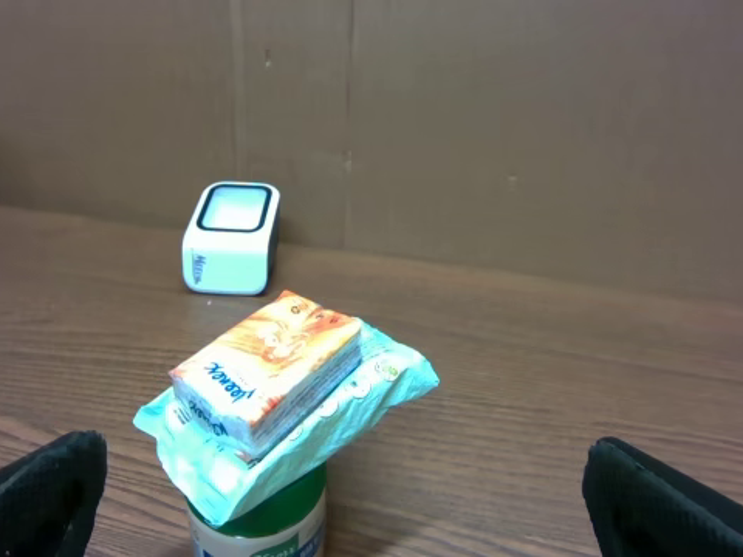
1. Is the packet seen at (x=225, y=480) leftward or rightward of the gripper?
Left.
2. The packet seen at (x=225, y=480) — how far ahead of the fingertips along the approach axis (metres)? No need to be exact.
0.07m.
